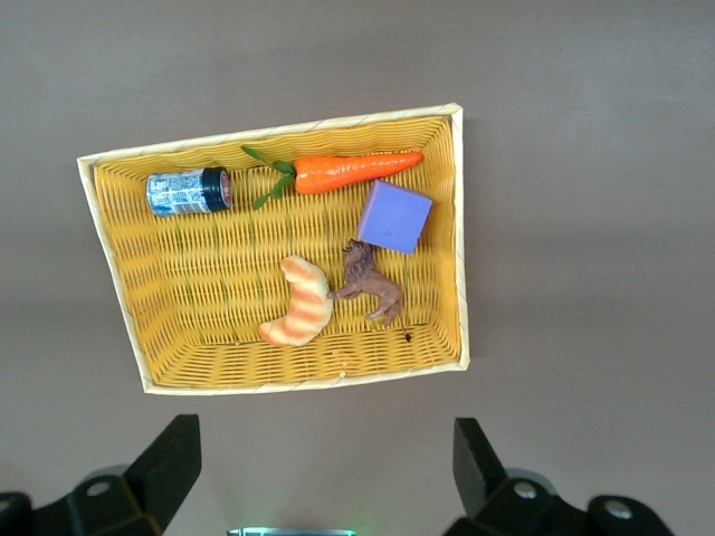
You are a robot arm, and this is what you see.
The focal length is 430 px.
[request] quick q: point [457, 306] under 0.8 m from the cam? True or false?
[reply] True.
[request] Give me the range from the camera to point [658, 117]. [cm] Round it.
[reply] 48 cm.
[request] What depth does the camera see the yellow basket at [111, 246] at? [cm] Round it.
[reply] 46 cm.
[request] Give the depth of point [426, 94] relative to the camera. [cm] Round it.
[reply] 47 cm.
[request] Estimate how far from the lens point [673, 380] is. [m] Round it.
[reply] 0.56 m.
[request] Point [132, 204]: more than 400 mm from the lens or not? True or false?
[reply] True.
